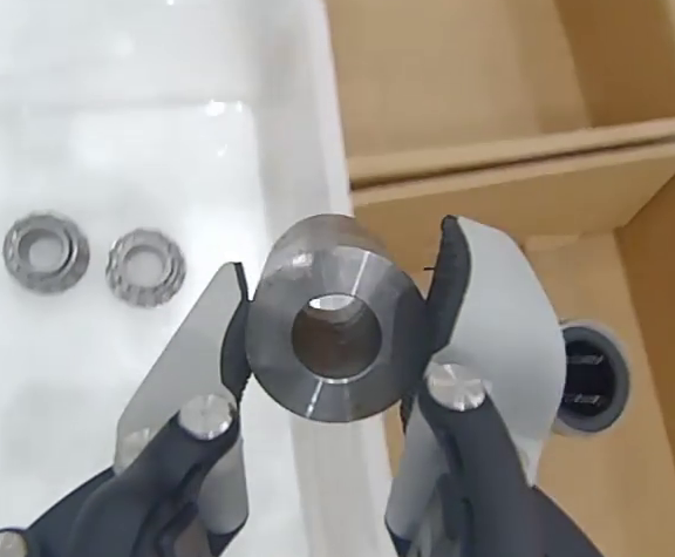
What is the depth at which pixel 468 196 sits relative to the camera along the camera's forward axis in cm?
25.3

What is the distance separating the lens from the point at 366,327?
0.386ft

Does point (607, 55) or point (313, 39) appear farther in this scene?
point (607, 55)

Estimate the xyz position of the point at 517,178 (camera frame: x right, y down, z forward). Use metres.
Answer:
(0.080, -0.045, 0.254)

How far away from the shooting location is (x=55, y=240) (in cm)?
26.2

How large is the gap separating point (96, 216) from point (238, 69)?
10.2 cm

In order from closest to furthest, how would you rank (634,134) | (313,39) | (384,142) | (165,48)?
1. (313,39)
2. (165,48)
3. (634,134)
4. (384,142)

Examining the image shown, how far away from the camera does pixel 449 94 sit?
12.94 inches

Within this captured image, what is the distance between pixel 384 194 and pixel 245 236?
8.9 cm

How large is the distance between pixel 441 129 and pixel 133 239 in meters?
0.18

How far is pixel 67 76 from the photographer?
0.26 metres

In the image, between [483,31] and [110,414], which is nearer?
[110,414]

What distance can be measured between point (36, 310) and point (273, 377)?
0.20 m

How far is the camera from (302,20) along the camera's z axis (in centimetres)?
21.6

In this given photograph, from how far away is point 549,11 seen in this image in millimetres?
353

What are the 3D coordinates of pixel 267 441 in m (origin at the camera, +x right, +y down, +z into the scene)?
(-0.036, 0.082, 0.282)

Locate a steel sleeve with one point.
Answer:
(331, 331)

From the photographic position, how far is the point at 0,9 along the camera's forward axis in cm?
20.1
